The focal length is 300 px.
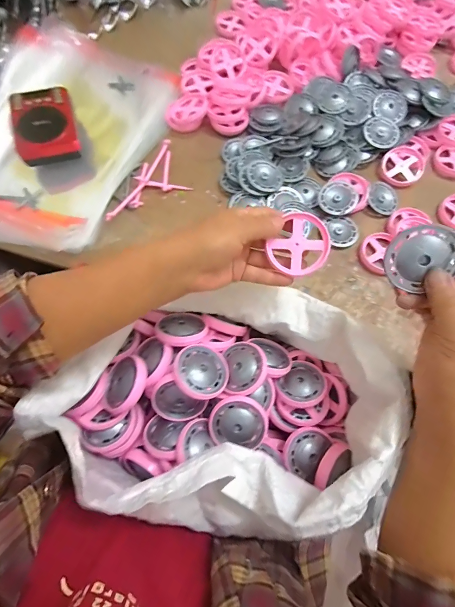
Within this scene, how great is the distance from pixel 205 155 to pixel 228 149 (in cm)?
4.1

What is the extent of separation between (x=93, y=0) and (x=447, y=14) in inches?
28.32

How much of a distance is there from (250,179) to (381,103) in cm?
28.0

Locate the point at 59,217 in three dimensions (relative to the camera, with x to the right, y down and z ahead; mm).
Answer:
(-249, -127, 449)

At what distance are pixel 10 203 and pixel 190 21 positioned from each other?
0.562 meters

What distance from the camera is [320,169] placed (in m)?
0.506

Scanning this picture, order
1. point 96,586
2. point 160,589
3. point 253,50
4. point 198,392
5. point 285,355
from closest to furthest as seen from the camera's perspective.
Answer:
point 96,586 → point 160,589 → point 198,392 → point 285,355 → point 253,50

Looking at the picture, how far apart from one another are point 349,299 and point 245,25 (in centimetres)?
62.1

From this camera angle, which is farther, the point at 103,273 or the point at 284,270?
the point at 284,270

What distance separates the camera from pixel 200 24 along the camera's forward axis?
65.8cm

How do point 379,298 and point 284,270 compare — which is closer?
point 284,270

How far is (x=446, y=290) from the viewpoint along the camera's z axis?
242 millimetres

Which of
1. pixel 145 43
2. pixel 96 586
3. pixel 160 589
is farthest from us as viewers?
pixel 145 43

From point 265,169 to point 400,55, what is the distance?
44.3 cm

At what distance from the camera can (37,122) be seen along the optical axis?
442 millimetres

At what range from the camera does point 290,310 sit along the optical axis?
14.66 inches

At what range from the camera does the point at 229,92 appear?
53.6cm

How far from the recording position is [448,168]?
0.508m

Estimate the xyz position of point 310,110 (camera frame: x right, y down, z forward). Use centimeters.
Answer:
(14.5, -33.9, 53.0)

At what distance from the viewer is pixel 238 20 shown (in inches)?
24.82

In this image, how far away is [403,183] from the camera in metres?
0.494

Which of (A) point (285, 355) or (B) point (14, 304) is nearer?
(B) point (14, 304)

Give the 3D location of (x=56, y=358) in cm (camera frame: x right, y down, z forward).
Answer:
(-14.3, 4.6, 25.3)
